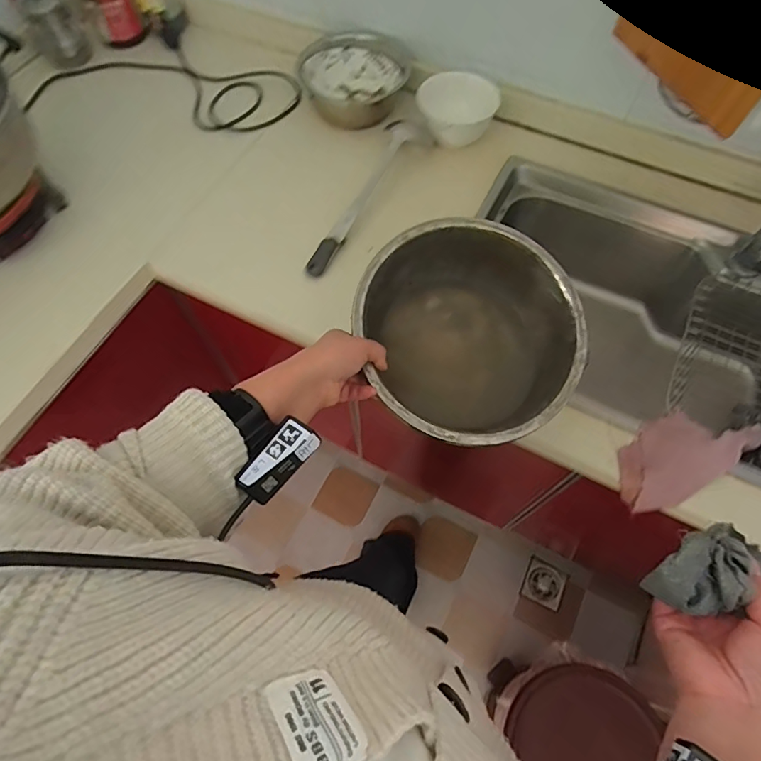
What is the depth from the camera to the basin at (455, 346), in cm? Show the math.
Edge pixels: (352, 333), (587, 333)
Actual span across the line of sight ≈ 27.2 cm
Apparent span = 587 - 352 = 235 px
Focal length ≈ 490 px
Depth = focal length · actual span / apparent span = 490 · 27.2 / 235 = 56.7 cm
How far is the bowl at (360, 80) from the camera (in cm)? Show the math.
Edge pixels: (295, 73), (411, 73)
Actual span across the line of sight ≈ 21.3 cm
Apparent span = 411 - 295 = 116 px
Depth = focal length · actual span / apparent span = 490 · 21.3 / 116 = 90.0 cm
